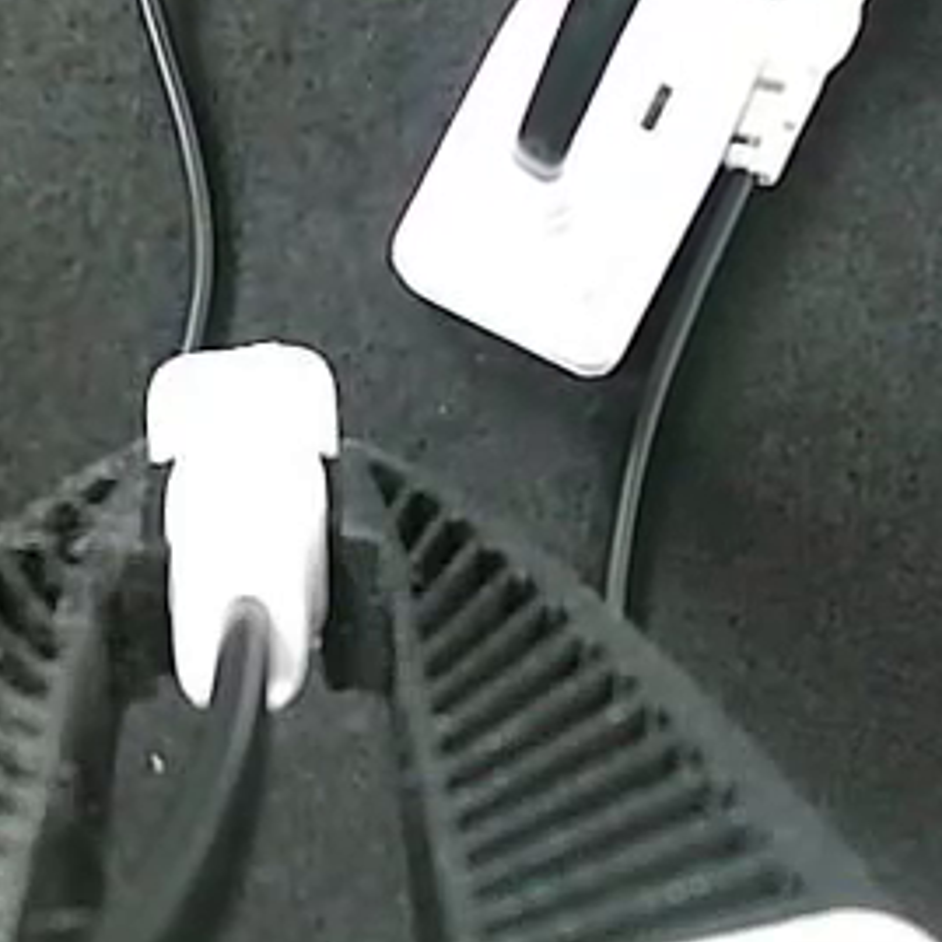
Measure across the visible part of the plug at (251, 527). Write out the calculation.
Physical size ≈ 1.2 cm
Opposite edges: (166, 527), (323, 527)
Size in the image = 323 - 166 = 157 px
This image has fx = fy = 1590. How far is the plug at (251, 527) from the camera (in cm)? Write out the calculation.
Depth = focal length × physical size / size in the image = 1590 × 1.2 / 157 = 12.2 cm
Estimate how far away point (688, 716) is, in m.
0.10
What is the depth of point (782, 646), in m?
0.19
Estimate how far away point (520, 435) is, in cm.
19.5
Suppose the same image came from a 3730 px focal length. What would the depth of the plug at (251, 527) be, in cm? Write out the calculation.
Depth = focal length × physical size / size in the image = 3730 × 1.2 / 157 = 28.5 cm
